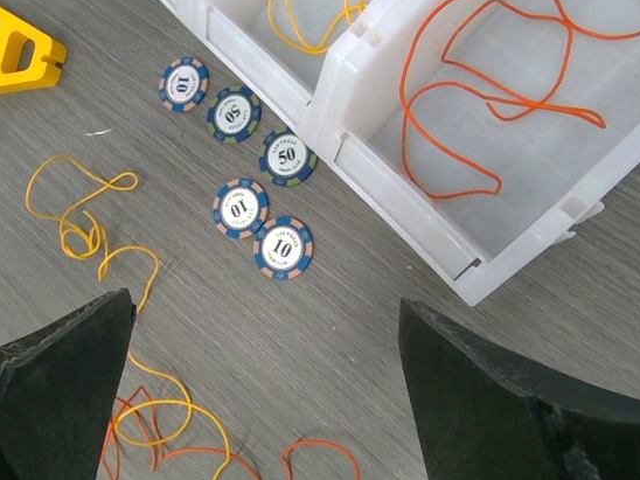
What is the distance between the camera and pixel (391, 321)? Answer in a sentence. Pixel (391, 321) has a depth from the camera of 0.300 metres.
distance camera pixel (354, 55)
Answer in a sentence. The distance from the camera to pixel (354, 55) is 0.238 metres.
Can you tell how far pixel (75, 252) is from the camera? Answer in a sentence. As far as I can tell, pixel (75, 252) is 0.370 metres from the camera.
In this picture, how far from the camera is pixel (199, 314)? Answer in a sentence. In camera coordinates, pixel (199, 314) has a depth of 0.337 metres.
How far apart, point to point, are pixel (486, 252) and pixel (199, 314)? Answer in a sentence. The segment joining pixel (486, 252) and pixel (199, 314) has a length of 0.188 metres.
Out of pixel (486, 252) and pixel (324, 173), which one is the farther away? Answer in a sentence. Comparing how far pixel (486, 252) and pixel (324, 173) are from the camera, the farther is pixel (324, 173).
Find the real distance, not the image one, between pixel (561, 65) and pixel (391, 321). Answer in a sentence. Pixel (561, 65) and pixel (391, 321) are 0.167 metres apart.
